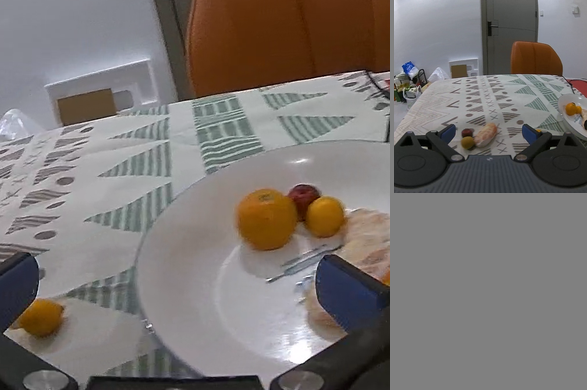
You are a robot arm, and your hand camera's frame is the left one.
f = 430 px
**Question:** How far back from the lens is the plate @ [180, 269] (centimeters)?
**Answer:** I'd estimate 24.6 cm.

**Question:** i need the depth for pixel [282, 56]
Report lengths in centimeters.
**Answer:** Around 74.9 cm.

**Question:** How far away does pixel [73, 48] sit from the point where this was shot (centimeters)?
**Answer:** Pixel [73, 48] sits about 166.1 cm away.

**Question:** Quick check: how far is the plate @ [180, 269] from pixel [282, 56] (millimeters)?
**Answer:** About 605 mm apart.

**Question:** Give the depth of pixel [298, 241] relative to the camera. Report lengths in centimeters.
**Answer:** It's 26.8 cm away.

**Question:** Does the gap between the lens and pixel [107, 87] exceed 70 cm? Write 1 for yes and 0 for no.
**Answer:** 1

